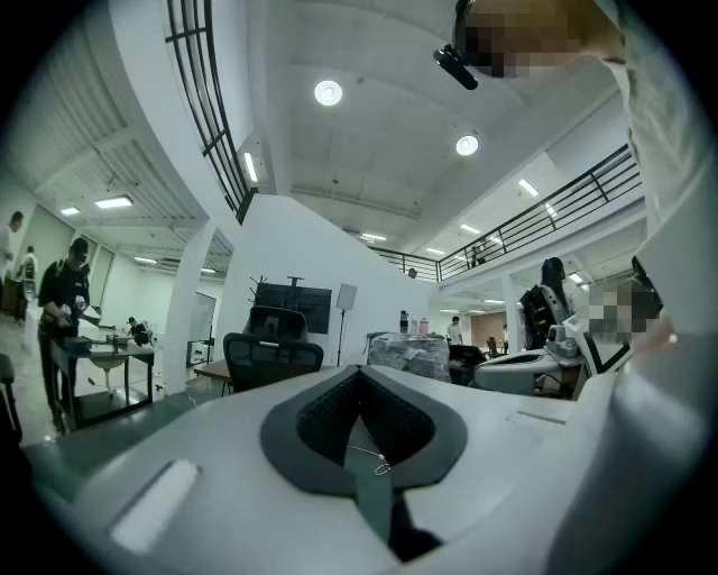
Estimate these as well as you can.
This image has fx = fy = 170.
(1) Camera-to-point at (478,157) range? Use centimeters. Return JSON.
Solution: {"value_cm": 363}
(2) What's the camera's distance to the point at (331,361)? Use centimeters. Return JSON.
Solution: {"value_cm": 238}
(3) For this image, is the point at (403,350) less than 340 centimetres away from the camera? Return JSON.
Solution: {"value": true}
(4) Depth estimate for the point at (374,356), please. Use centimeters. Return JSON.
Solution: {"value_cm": 158}
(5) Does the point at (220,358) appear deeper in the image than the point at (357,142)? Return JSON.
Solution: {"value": false}
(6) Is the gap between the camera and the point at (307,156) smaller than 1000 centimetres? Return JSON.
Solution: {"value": true}
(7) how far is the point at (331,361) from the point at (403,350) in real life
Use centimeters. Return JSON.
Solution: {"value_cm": 143}
